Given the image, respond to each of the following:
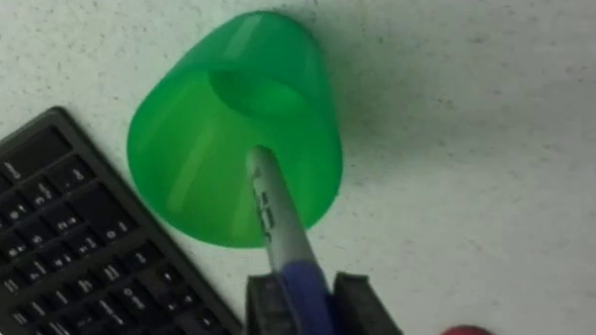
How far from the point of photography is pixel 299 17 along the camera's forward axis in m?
0.32

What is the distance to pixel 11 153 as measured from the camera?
0.36 meters

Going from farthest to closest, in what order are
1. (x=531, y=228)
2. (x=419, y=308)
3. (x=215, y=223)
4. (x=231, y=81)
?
1. (x=419, y=308)
2. (x=531, y=228)
3. (x=231, y=81)
4. (x=215, y=223)

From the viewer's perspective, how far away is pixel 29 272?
402mm

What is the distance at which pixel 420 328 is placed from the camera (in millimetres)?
419

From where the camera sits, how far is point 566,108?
0.33 metres

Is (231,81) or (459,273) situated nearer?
(231,81)

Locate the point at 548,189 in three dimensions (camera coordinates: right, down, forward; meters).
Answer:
(0.113, 0.011, 0.359)

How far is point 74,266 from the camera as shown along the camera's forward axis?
40.0 centimetres

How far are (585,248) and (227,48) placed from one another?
0.21m

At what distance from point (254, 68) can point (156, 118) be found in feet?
0.18

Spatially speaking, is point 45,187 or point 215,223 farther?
point 45,187

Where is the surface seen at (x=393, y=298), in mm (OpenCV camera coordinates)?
(52, 73, 408)

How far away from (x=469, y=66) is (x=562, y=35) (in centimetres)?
3.5

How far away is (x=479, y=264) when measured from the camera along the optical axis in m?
0.39

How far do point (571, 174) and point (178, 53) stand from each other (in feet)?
0.61

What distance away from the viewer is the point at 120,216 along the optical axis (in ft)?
1.25

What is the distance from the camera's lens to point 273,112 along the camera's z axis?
1.046 feet

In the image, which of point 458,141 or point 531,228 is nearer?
point 458,141

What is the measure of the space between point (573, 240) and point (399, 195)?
84 millimetres

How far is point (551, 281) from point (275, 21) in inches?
7.85

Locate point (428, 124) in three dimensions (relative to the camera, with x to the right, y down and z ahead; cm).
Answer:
(5.7, -1.9, 34.4)

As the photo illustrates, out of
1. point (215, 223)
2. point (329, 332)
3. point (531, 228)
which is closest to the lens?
point (329, 332)
